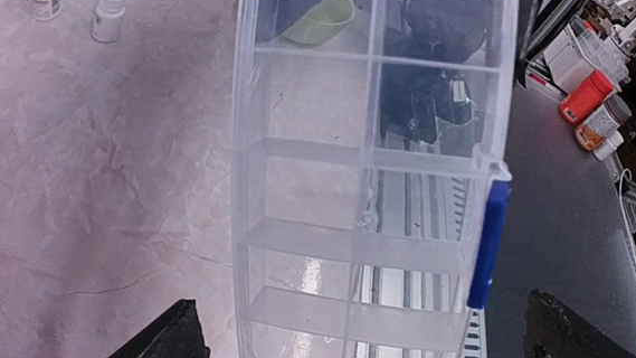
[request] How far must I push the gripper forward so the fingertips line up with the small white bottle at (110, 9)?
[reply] 10.1 inches
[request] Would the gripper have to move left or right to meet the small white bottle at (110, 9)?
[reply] left
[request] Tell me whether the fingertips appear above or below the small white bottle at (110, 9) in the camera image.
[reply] below
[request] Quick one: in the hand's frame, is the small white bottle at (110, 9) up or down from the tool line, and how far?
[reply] up: 2.0 inches
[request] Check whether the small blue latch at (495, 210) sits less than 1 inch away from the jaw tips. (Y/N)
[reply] N
